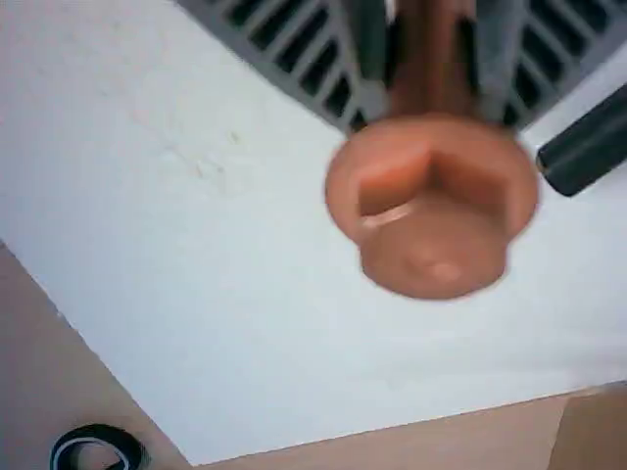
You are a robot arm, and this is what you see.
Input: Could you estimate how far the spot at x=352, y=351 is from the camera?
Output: approximately 29.4 cm
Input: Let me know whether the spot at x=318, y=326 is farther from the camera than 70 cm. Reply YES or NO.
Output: NO
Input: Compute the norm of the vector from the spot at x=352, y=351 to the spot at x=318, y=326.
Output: approximately 2.8 cm
